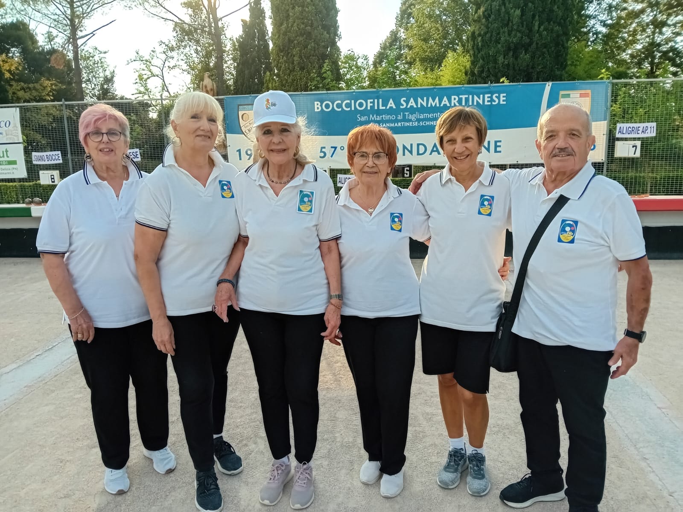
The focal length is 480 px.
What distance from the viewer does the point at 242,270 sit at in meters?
2.29

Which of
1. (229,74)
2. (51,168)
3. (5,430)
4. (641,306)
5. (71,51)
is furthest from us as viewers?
(229,74)

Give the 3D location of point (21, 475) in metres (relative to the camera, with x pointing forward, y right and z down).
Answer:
(2.53, -1.67, 1.15)

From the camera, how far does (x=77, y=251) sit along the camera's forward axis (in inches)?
89.2

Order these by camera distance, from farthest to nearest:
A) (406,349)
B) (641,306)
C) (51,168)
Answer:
(51,168) → (406,349) → (641,306)

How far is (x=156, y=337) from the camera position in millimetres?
2213

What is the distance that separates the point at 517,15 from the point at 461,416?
1472cm

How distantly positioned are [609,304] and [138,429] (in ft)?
8.23

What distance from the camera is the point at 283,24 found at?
16844mm

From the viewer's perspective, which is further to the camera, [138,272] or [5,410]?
[5,410]

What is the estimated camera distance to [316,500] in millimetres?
2326

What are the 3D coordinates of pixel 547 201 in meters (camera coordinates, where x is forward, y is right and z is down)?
(2.00, 0.86, -0.23)

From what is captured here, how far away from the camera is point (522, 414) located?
2.25 m

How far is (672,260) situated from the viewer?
6801 mm

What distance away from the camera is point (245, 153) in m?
7.63

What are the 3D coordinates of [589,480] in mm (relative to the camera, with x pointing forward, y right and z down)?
(1983, 1019, 921)

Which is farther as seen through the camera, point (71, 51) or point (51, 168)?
point (71, 51)

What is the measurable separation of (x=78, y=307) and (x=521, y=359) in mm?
2042

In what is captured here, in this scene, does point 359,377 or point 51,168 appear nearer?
point 359,377

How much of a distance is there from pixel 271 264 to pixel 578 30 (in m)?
23.6

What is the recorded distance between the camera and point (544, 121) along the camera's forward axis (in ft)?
6.69

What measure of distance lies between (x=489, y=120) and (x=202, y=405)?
20.3ft

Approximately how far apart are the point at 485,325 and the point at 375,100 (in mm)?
5644
